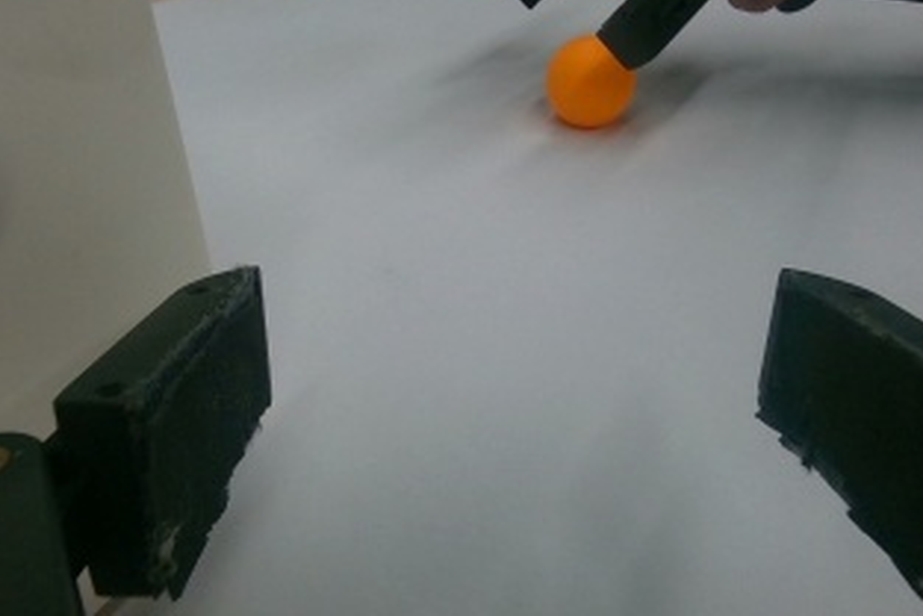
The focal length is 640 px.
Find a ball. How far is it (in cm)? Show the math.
Location: (591, 81)
Opposite edges: (555, 55), (617, 117)
Apparent span = √((617 − 555)² + (117 − 55)²) = 88 px
True span ≈ 3.9 cm
Distance = focal length × true span ÷ apparent span = 640 × 3.9 ÷ 88 = 28.4 cm
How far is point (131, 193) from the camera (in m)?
0.101
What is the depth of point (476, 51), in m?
0.389
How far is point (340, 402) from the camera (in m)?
0.165
